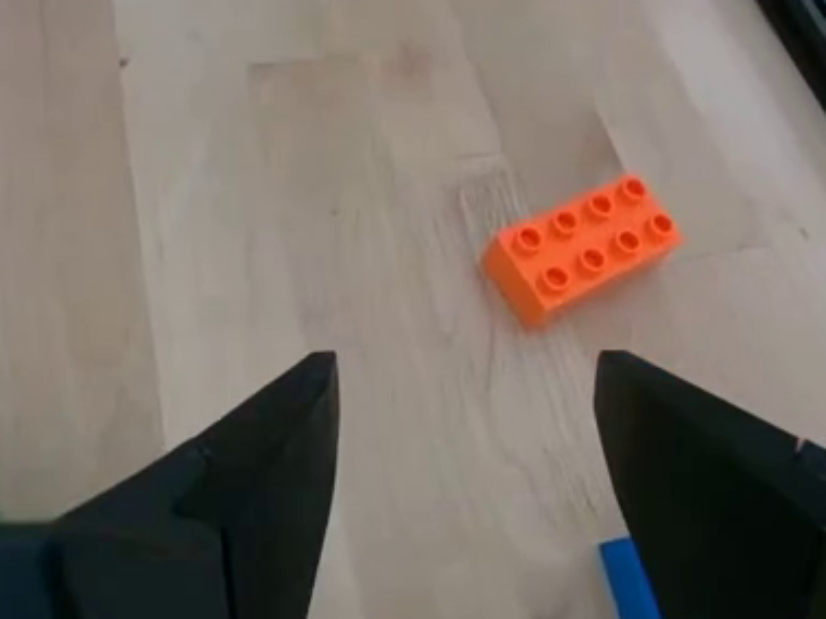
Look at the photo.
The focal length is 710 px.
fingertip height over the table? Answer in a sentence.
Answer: The tips are 0.114 m up.
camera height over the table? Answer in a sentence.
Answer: It's 0.217 m up.
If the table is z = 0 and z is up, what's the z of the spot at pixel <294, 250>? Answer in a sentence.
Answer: It's 0.000 m up.
